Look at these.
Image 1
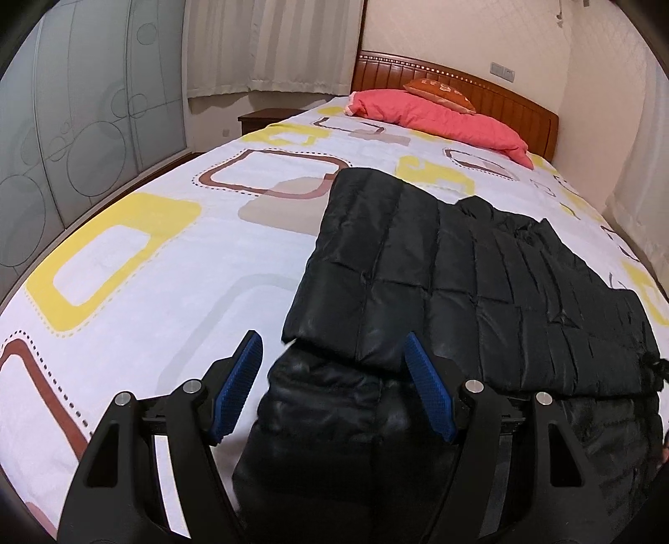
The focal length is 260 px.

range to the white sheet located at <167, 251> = 24.2cm
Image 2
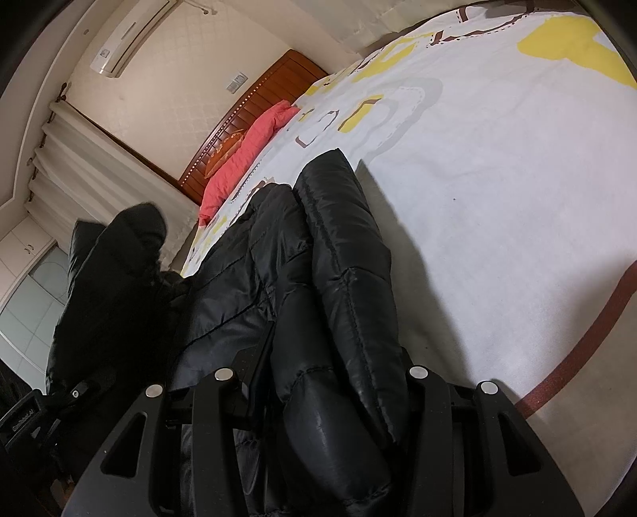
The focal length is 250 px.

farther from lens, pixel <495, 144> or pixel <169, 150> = pixel <169, 150>
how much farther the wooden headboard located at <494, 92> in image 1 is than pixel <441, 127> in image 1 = 14.1cm
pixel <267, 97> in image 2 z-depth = 133.8cm
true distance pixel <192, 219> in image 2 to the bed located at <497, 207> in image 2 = 194.1cm
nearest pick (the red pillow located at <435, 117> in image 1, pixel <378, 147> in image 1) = pixel <378, 147> in image 1
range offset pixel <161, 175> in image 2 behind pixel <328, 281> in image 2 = 142.5cm
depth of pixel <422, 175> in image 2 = 11.8cm
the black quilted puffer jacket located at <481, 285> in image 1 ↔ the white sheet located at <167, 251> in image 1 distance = 30.4cm
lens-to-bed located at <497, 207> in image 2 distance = 7.5cm
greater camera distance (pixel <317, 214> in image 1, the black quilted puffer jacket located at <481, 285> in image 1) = pixel <317, 214> in image 1
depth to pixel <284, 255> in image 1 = 25.4cm
